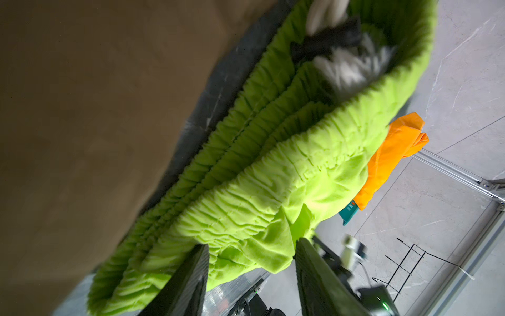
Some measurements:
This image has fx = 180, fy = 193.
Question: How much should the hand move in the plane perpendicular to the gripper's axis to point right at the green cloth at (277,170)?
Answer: Right by 0.5 inches and up by 1.9 inches

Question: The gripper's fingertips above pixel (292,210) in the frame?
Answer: No

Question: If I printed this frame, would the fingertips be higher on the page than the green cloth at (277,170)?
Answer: No

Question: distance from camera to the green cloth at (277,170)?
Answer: 2.9 inches

